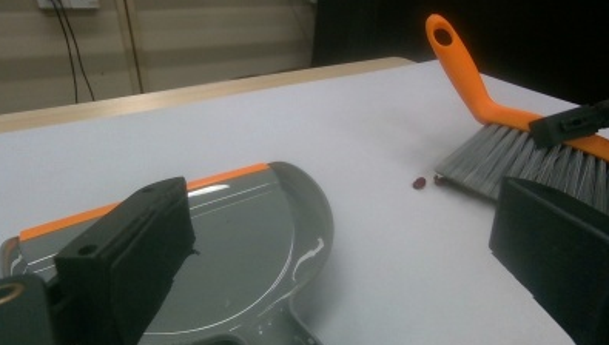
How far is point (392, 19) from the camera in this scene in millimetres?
1319

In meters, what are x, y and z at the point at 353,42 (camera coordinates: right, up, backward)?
(0.221, 0.585, -1.492)

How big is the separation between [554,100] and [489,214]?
1.271 feet

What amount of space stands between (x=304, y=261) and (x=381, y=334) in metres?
0.064

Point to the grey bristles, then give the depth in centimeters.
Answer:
(535, 165), 26.1 centimeters

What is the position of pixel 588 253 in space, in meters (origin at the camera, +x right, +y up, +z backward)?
(0.054, -0.015, -0.063)

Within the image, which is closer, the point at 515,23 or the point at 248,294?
the point at 248,294

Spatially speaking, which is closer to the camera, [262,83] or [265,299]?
[265,299]

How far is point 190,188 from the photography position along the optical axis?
0.259m

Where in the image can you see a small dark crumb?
(420, 184)

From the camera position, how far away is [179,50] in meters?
1.396

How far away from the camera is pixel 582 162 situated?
257 mm

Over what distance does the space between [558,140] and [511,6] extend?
2.868ft

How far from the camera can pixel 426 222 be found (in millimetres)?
258

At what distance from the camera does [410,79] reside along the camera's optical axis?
54.9cm

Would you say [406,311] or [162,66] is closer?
[406,311]

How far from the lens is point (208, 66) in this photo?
1.505 m

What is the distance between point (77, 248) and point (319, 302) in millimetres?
153

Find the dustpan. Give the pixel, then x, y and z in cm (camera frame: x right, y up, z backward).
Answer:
[235,245], at (-4.6, -4.8, -22.1)

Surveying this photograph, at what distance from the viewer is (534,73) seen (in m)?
0.878
